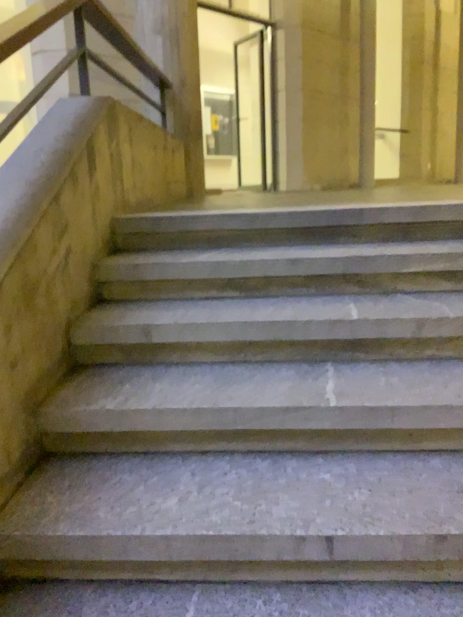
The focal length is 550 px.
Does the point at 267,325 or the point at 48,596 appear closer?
the point at 48,596

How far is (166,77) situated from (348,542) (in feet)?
14.0

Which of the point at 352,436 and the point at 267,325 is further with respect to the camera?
the point at 267,325

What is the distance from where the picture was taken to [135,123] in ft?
9.34

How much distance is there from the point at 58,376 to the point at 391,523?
1.04 meters

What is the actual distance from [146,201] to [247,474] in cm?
200

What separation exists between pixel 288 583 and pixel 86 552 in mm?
456

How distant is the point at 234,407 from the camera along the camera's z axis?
1.50 m

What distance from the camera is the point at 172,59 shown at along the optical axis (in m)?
4.66

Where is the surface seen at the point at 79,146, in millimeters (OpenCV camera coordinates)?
(-560, -594, 2022)

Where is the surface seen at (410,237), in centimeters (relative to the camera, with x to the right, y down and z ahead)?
(74, -29, 228)

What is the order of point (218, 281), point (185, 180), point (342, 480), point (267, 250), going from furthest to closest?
1. point (185, 180)
2. point (267, 250)
3. point (218, 281)
4. point (342, 480)

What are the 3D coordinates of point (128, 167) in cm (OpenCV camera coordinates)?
(-50, -68, 267)

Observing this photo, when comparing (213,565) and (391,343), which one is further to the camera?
(391,343)

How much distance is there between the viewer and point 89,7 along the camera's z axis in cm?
235

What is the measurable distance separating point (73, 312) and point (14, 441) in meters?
0.58

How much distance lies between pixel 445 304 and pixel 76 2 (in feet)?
5.81

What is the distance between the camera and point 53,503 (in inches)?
52.2

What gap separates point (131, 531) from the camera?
1.23m

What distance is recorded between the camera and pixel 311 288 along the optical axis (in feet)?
6.57

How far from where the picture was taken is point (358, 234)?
231 centimetres

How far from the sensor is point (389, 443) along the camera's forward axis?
152 cm

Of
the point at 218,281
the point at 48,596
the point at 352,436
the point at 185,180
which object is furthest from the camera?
the point at 185,180
